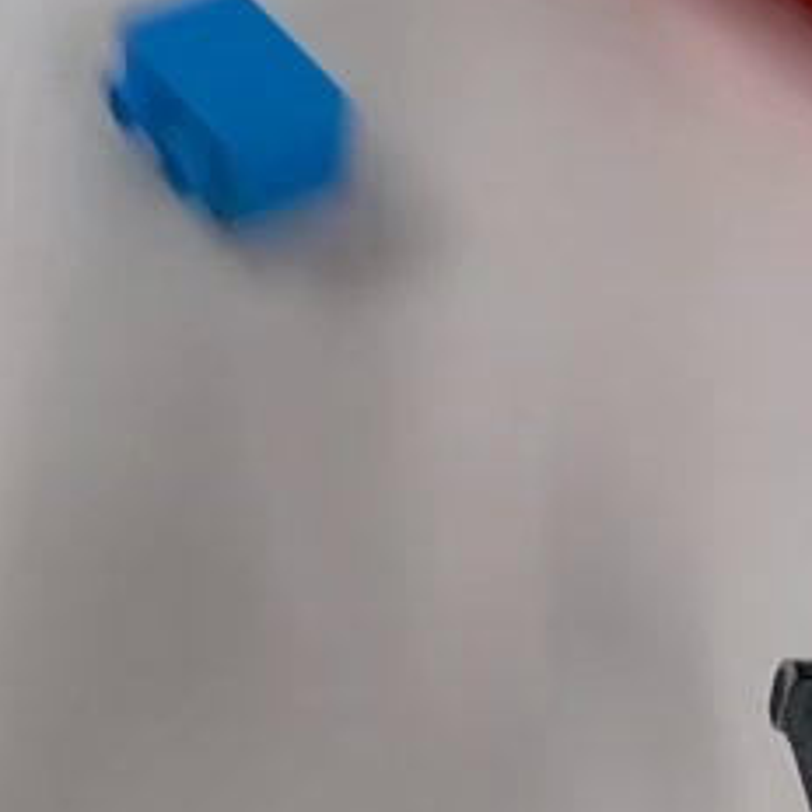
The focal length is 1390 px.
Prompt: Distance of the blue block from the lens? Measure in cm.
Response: Approximately 19.1 cm.

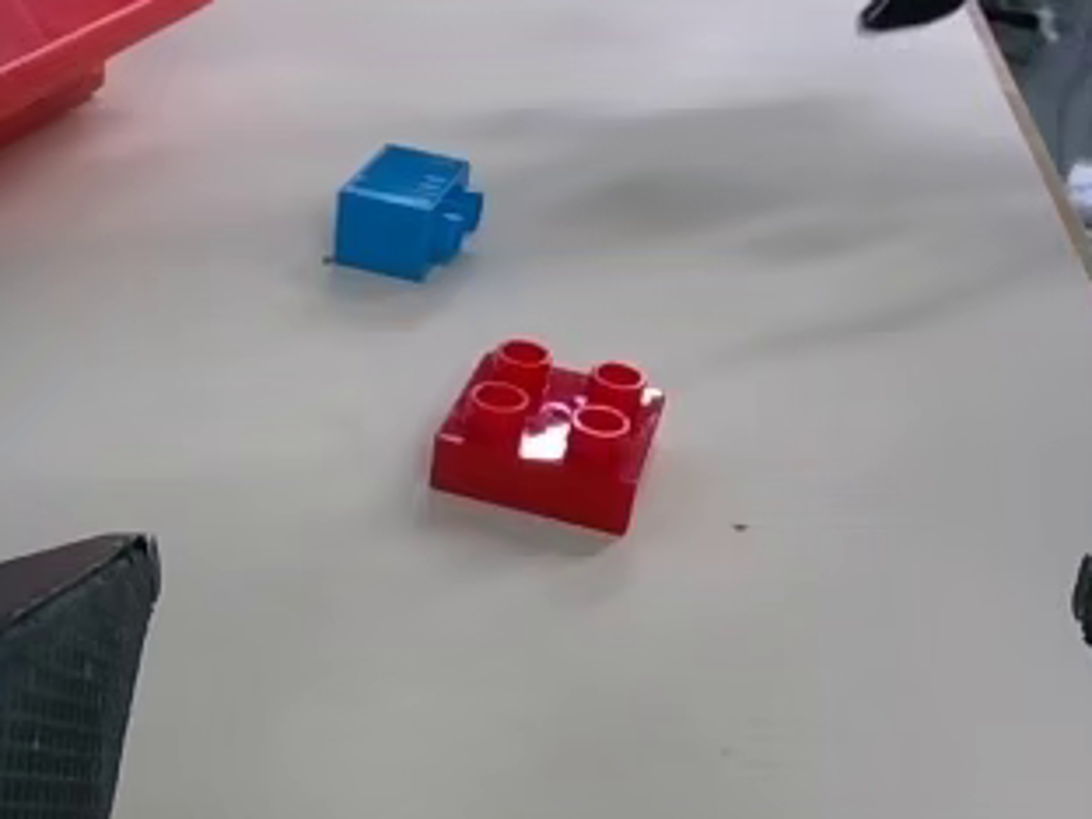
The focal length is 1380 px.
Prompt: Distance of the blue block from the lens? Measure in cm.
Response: Approximately 27.4 cm.

